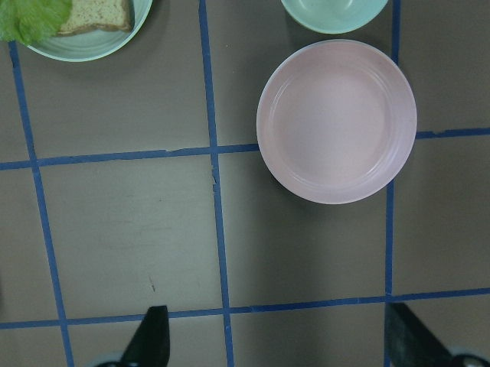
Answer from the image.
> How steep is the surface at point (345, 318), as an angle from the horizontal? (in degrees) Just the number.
0
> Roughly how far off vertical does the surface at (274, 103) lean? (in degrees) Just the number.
63
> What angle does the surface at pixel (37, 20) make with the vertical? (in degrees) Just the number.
80
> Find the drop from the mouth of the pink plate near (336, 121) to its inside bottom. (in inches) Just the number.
1
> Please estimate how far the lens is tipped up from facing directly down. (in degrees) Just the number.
11
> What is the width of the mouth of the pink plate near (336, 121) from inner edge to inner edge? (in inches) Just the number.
8
